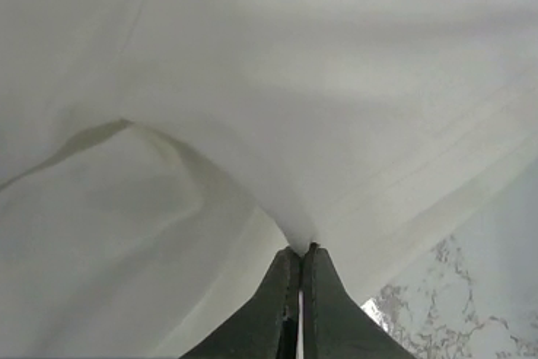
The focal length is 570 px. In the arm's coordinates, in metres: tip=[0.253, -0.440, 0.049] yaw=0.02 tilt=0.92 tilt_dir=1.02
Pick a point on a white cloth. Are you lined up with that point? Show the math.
White cloth: at (118, 51)
Spot straight below the gripper: (234, 238)
Offset right in the image ≈ -0.033 m
Offset up in the image ≈ 0.056 m
Image right, in the arm's axes = (cos(yaw), sin(yaw)) = (cos(0.02), sin(0.02)) = (1.000, 0.020)
Image up, in the arm's axes = (-sin(yaw), cos(yaw)) = (-0.020, 1.000)
Move = offset right × image right + offset up × image up = -0.033 × (1.000, 0.020) + 0.056 × (-0.020, 1.000) = (-0.034, 0.055) m
Target = tip + move = (0.253, -0.440) + (-0.034, 0.055) = (0.219, -0.385) m
Distance to move = √((-0.034)² + 0.055²) = 0.065 m
Lined up (within 0.02 m)? 0.065 ≥ 0.02, so no
